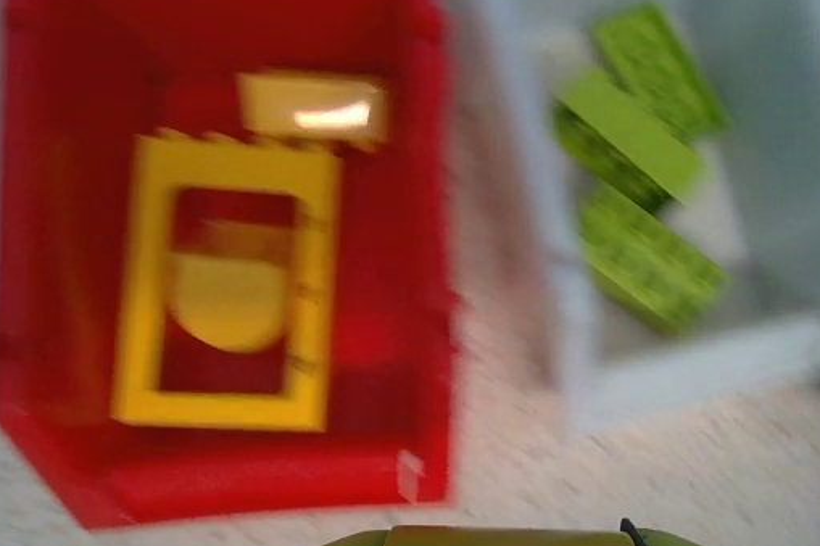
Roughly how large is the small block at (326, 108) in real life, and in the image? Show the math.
True size ≈ 5.0 cm
Edges: (240, 100), (386, 114)
Apparent size = √((386 − 240)² + (114 − 100)²) = 147 px
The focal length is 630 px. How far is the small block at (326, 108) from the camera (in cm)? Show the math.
Distance from the camera = focal length × true size / apparent size = 630 × 5.0 / 147 = 21.4 cm
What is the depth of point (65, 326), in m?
0.178
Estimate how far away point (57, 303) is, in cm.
17.4
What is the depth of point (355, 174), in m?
0.246
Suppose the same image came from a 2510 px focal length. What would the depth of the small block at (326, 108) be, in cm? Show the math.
Distance from the camera = focal length × true size / apparent size = 2510 × 5.0 / 147 = 85.4 cm
